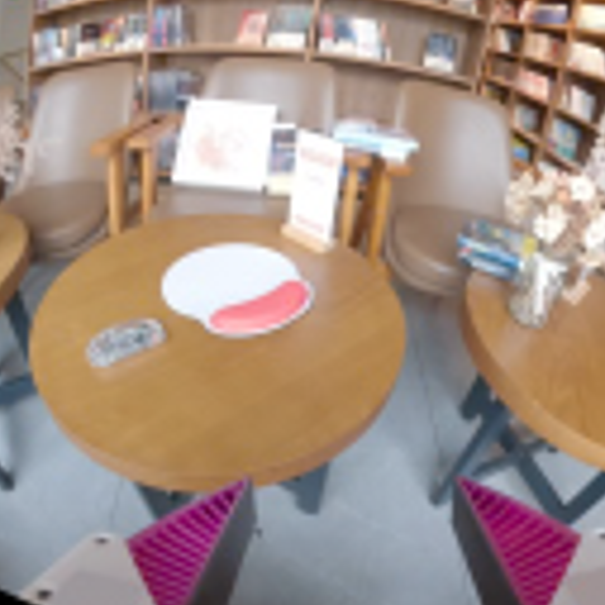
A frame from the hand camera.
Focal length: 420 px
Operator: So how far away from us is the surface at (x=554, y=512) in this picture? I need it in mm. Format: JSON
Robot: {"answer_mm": 804}
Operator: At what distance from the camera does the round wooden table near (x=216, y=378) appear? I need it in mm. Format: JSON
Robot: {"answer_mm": 530}
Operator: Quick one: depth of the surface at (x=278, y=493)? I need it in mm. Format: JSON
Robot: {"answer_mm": 945}
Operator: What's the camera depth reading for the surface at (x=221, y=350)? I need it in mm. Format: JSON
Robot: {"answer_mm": 572}
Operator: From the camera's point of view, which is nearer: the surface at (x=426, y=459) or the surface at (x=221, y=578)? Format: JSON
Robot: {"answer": "surface at (x=221, y=578)"}
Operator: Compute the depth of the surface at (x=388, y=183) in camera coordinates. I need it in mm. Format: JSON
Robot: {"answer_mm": 1079}
